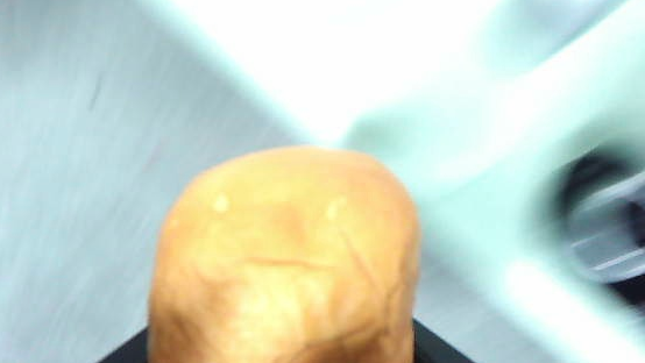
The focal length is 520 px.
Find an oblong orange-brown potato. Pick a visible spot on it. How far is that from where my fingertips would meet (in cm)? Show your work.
Where the fingertips would meet: at (285, 325), depth: about 12.3 cm
Oblong orange-brown potato: at (289, 253), depth: about 7.6 cm
Ahead = object depth - fingertip depth = 7.6 - 12.3 = -4.7 cm
Right of the fingertips: about 0.0 cm
Down from the fingertips: about -2.2 cm
Total distance = sqrt(ahead^2 + right^2 + down^2) = sqrt((-4.7)^2 + 0.0^2 + (-2.2)^2) = 5.2 cm
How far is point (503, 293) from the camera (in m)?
0.202
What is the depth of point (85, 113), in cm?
26.7
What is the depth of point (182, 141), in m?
0.263
